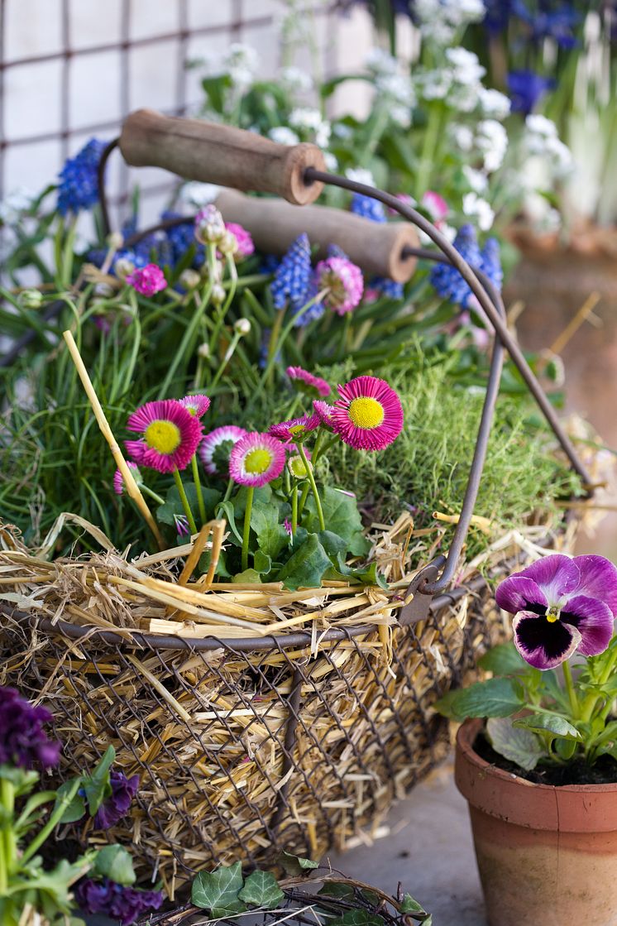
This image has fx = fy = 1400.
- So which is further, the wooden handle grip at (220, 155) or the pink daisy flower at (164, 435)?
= wooden handle grip
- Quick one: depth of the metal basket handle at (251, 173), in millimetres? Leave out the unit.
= 745
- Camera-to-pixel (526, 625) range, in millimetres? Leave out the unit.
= 648
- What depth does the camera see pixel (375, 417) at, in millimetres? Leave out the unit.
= 637
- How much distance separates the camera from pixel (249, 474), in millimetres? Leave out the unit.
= 634
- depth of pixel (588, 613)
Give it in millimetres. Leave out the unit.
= 645
